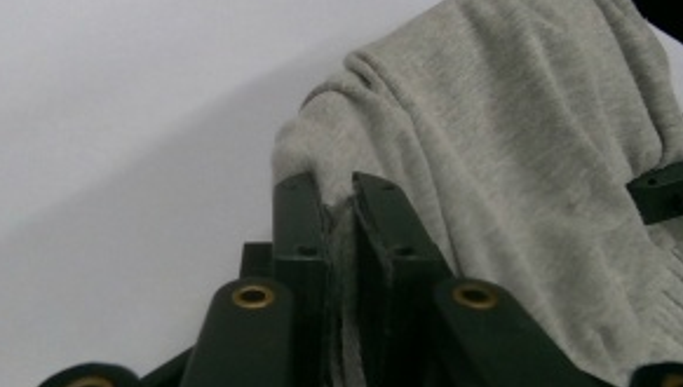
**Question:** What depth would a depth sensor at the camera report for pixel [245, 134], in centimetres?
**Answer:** 25.1

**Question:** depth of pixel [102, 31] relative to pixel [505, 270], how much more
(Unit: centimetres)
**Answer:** 7.2

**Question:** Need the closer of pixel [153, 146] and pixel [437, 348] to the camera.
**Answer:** pixel [437, 348]

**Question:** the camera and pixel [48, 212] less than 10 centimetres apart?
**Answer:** No

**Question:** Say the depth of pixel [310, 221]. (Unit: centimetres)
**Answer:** 9.1

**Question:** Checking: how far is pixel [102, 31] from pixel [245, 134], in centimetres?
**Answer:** 9.7

